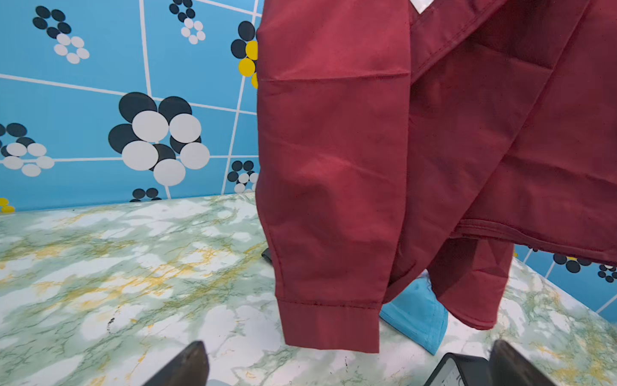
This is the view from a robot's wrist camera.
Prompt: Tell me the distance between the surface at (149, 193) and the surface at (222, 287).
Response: 0.294 metres.

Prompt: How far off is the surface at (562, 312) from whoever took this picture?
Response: 0.509 metres.

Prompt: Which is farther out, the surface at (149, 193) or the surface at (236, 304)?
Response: The surface at (149, 193).

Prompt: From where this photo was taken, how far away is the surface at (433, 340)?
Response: 0.406 metres.

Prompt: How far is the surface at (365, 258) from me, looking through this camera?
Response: 0.216 metres.

